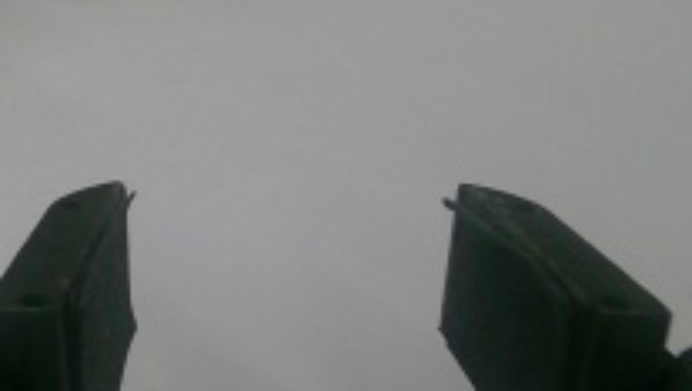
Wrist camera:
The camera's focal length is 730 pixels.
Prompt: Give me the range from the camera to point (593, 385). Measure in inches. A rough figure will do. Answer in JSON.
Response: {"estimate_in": 3}

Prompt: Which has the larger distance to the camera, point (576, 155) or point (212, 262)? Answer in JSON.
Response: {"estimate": "point (576, 155)"}

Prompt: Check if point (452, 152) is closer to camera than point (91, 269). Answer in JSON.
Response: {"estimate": false}

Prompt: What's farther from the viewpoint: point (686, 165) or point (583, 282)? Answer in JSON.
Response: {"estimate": "point (686, 165)"}

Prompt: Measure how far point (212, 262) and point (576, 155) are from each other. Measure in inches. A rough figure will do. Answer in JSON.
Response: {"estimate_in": 4}

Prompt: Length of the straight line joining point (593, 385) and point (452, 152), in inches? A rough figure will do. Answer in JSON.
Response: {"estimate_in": 6}

